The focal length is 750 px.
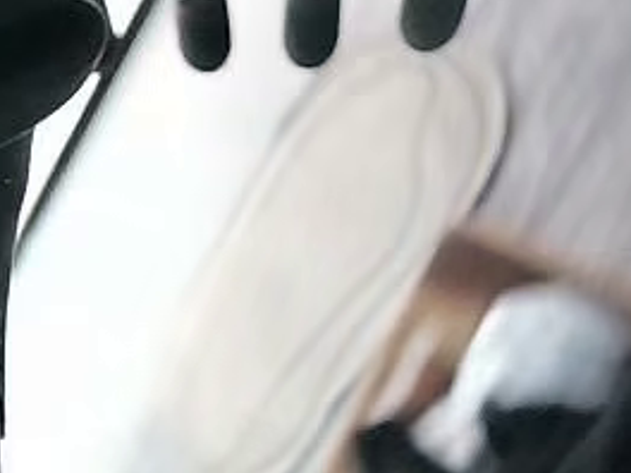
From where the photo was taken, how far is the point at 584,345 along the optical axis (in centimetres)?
49.7

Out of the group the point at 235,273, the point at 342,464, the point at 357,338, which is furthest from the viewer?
the point at 235,273

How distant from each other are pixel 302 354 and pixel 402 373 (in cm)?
42.5

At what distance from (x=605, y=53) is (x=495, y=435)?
537 mm

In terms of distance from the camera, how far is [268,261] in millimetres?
1161

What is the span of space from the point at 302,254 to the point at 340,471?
0.53m

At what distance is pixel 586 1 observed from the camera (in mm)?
900

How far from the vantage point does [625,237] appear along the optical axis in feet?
2.52

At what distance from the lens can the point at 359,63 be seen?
1.17 meters

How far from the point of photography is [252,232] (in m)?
1.22

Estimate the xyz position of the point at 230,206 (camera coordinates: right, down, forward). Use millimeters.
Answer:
(-147, -53, 1294)

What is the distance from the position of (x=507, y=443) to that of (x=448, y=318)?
6.81 inches

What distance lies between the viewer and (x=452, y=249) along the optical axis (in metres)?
0.61

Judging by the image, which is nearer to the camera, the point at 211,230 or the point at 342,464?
the point at 342,464

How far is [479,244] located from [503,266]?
27mm

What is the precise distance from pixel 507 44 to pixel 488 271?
17.37 inches

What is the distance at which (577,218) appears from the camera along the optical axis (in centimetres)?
80.8

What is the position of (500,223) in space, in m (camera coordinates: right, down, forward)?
(0.202, -0.015, 0.870)

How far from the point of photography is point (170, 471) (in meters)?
1.16

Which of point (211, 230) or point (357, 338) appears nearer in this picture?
point (357, 338)

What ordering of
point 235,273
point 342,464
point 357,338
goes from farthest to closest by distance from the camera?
point 235,273
point 357,338
point 342,464

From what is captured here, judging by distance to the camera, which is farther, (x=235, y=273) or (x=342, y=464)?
(x=235, y=273)

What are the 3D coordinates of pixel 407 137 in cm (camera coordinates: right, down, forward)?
(12.1, -13.4, 103.4)
